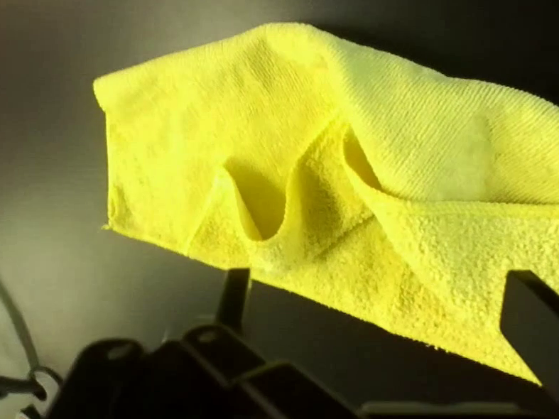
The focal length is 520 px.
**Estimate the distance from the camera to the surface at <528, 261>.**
20.2 cm.

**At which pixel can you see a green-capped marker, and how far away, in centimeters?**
I can't tell, because I don't see any green-capped marker.

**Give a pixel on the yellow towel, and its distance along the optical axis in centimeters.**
<428, 152>, 20.5 cm

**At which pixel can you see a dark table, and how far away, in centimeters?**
<23, 138>, 39.0 cm

